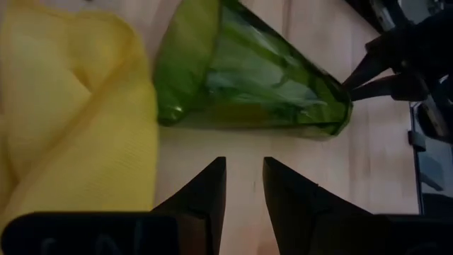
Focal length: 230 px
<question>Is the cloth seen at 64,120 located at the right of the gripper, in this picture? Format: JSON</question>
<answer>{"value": false}</answer>
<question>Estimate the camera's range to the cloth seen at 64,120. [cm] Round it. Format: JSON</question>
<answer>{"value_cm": 11}</answer>
